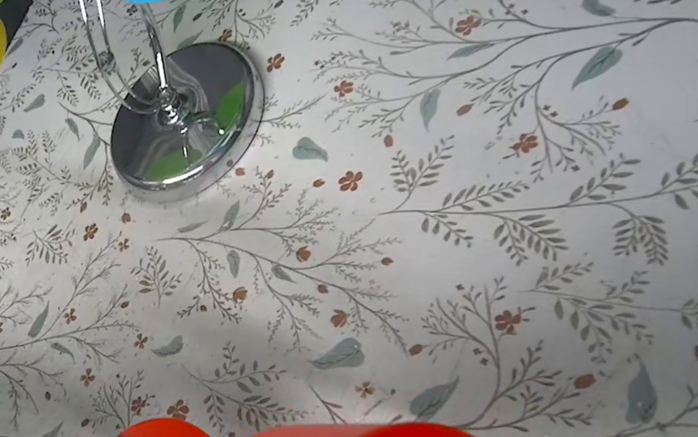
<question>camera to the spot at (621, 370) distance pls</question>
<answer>35.7 centimetres</answer>
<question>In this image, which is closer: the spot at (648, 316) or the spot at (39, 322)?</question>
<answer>the spot at (648, 316)</answer>
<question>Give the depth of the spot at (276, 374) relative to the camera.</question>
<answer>39.6 centimetres</answer>
